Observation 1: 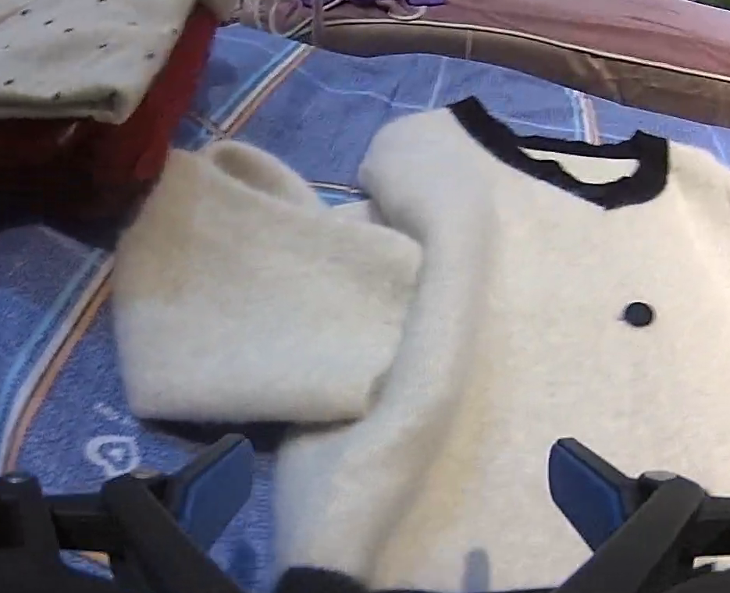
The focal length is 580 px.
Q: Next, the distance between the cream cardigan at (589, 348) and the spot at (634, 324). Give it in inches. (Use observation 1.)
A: The distance separating the cream cardigan at (589, 348) and the spot at (634, 324) is roughly 1.5 in.
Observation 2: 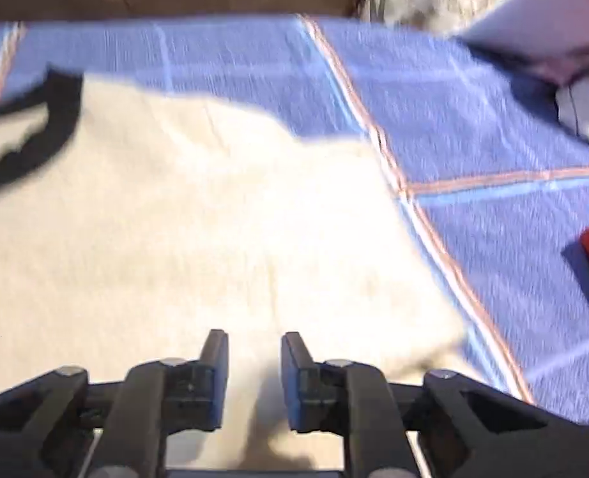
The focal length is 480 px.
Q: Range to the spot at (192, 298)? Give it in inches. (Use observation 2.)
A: Along the camera's viewing axis, the spot at (192, 298) is 8.1 in out.
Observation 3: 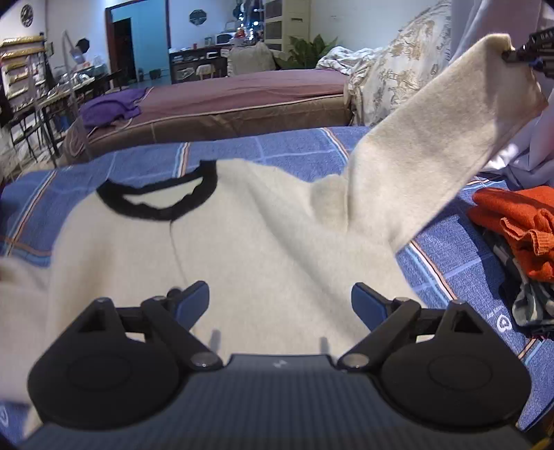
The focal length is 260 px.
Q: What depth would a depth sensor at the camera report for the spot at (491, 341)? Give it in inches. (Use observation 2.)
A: The scene depth at the spot at (491, 341) is 10.4 in.
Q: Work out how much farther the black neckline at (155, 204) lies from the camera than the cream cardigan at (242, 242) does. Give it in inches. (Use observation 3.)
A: The black neckline at (155, 204) sits deeper in the scene than the cream cardigan at (242, 242), by 2.1 in.
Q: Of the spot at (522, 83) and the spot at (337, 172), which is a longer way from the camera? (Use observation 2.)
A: Of the two, the spot at (522, 83) and the spot at (337, 172), the farther is the spot at (522, 83).
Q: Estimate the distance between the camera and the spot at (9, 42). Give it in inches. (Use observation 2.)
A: Measured from the camera, the spot at (9, 42) is 13.6 in away.
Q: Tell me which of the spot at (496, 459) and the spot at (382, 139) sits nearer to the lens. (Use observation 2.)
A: Weighing the spot at (496, 459) against the spot at (382, 139) for camera distance, the nearer is the spot at (496, 459).
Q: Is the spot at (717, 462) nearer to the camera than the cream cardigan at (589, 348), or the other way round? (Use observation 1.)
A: Comparing how far the cream cardigan at (589, 348) and the spot at (717, 462) are from the camera, the nearer is the spot at (717, 462).
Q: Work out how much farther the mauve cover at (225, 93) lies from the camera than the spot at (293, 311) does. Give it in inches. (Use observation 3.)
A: The distance from the camera to the mauve cover at (225, 93) exceeds that to the spot at (293, 311) by 27.6 in.
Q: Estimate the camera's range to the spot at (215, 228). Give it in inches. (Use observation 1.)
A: The spot at (215, 228) has a depth from the camera of 13.0 in.
